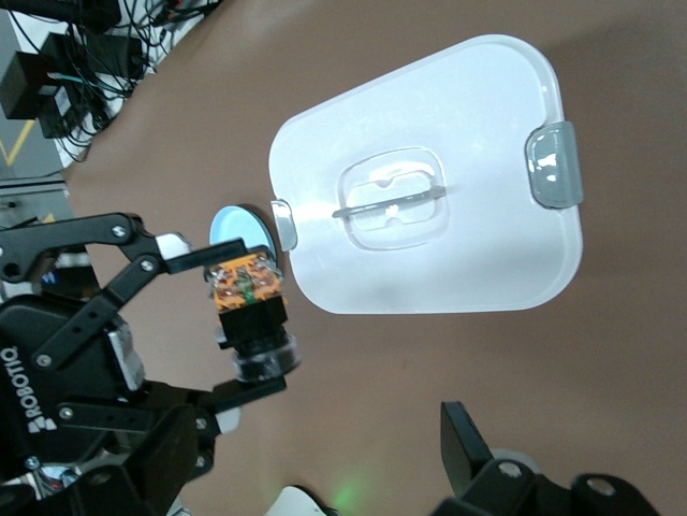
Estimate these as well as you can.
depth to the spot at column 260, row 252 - 0.254 m
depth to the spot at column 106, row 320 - 0.234 m
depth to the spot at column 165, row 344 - 1.133 m
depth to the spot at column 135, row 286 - 0.237 m
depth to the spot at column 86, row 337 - 0.231 m
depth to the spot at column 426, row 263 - 0.420 m
